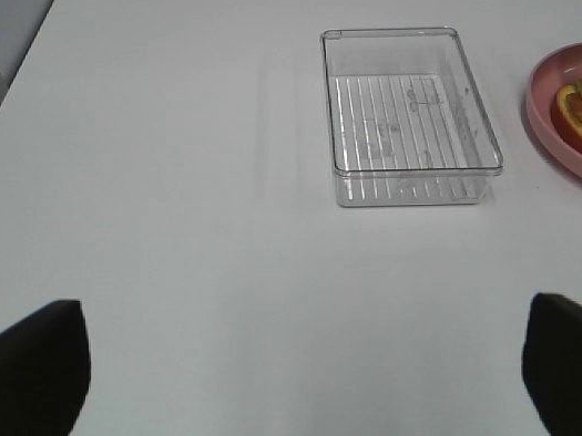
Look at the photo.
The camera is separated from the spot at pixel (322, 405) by 358 mm.
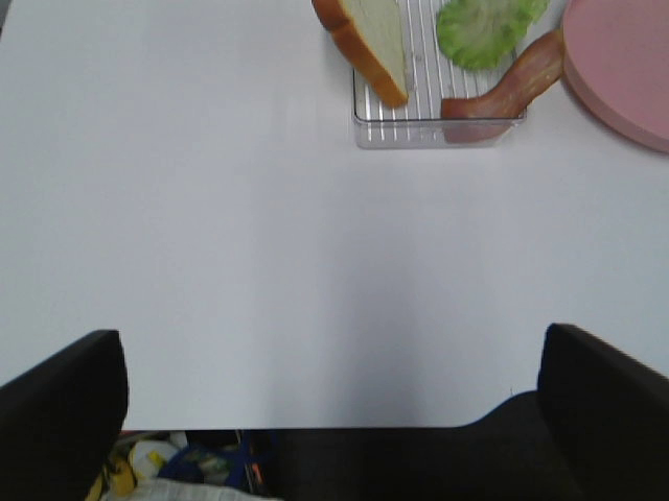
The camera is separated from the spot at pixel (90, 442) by 104 mm.
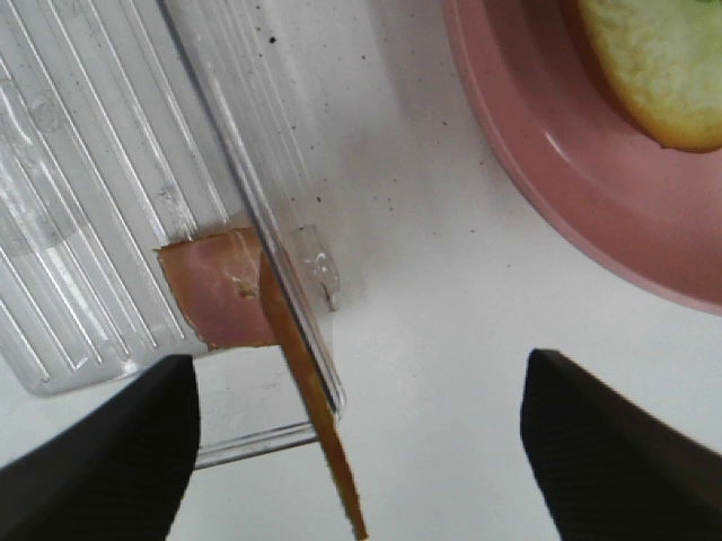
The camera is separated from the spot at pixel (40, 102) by 169 mm.
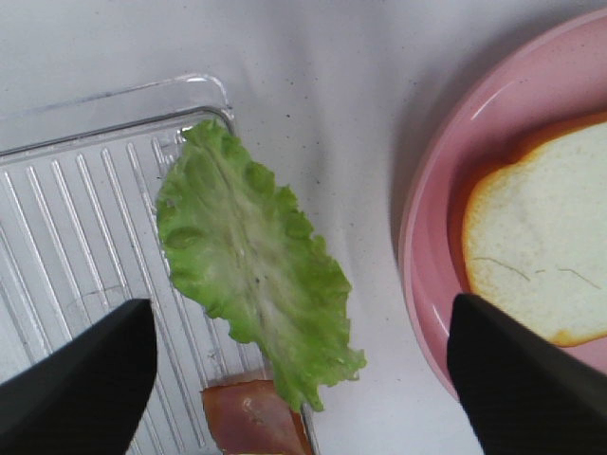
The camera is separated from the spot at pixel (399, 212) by 228 mm.
